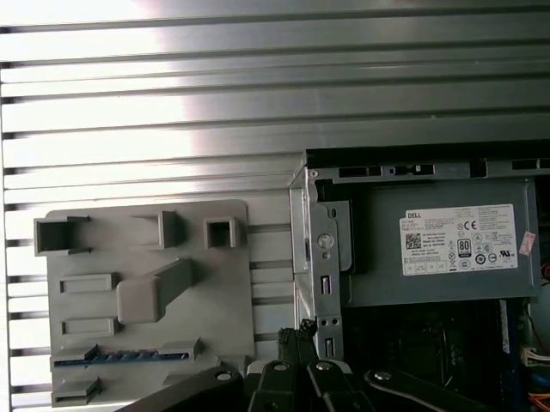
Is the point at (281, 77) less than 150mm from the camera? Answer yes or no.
no
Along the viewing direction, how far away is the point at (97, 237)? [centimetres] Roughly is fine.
around 37cm
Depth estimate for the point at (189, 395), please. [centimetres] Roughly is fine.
around 10cm
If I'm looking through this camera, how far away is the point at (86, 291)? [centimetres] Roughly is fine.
around 36cm
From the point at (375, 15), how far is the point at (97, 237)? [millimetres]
around 399mm
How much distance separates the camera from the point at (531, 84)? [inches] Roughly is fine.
around 15in
